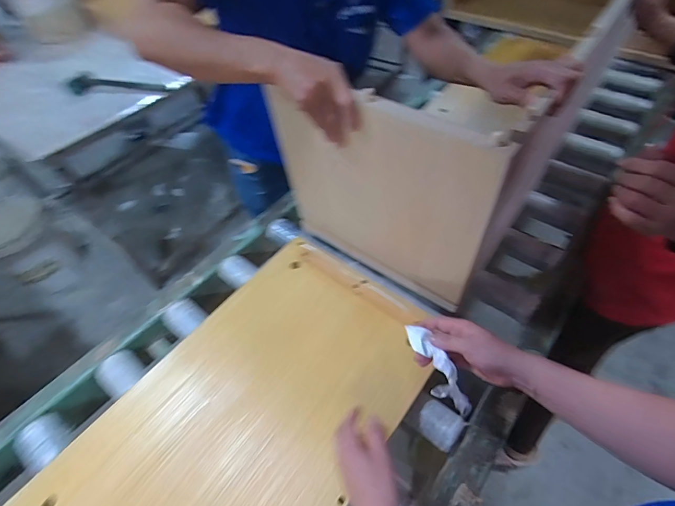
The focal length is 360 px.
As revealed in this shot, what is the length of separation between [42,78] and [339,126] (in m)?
1.19

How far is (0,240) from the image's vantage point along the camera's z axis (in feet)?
5.09

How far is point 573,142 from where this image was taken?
98.9 cm

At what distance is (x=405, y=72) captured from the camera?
256.0 centimetres

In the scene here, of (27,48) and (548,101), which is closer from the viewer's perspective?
(548,101)

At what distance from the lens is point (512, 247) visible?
0.79 metres

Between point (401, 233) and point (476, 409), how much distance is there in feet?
1.22

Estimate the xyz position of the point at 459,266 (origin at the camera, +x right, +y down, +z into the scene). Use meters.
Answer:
(0.205, 0.022, 0.593)

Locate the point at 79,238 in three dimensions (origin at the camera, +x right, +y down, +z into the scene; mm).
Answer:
(-1260, -71, 1757)

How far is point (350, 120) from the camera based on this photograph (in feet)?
1.58

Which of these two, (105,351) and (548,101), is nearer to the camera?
(548,101)

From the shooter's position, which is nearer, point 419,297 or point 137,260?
point 419,297

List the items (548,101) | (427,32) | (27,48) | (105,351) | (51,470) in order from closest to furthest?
(548,101) < (51,470) < (427,32) < (105,351) < (27,48)

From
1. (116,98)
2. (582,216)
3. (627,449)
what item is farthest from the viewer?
(116,98)

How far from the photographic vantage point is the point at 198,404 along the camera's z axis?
0.61 metres

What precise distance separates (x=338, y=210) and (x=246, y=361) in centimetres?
32.6

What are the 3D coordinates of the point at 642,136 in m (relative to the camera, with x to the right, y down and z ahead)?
(0.912, -0.347, 1.044)

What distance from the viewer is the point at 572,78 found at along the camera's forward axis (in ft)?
1.43

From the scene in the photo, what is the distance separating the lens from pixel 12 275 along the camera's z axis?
59.53 inches

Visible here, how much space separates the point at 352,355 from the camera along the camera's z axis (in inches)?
26.11

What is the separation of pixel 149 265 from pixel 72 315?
0.40m

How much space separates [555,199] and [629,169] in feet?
1.69

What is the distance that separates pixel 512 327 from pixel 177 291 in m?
0.71
